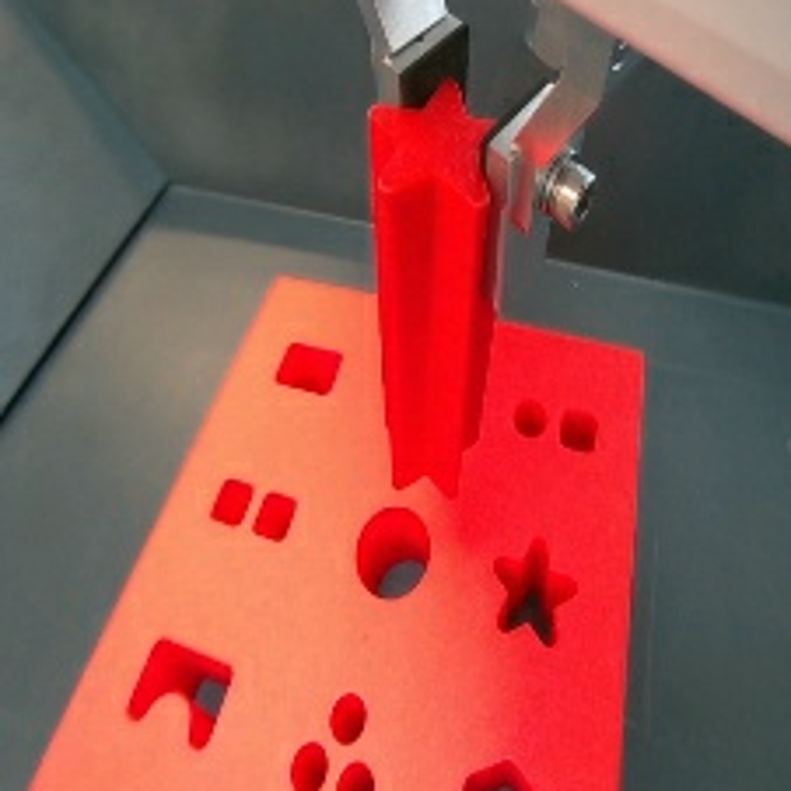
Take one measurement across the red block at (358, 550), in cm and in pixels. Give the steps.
Actual size: about 23.1 cm
Edges: (153, 538), (631, 566)
Size in the image = sqrt((631 - 153)^2 + (566 - 538)^2) = 479 px
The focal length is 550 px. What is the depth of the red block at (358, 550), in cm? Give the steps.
Depth = focal length * actual size / size in the image = 550 * 23.1 / 479 = 26.5 cm
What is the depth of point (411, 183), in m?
0.121
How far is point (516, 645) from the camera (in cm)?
23.3
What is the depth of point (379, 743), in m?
0.219
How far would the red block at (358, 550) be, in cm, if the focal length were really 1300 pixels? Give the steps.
Depth = focal length * actual size / size in the image = 1300 * 23.1 / 479 = 62.7 cm
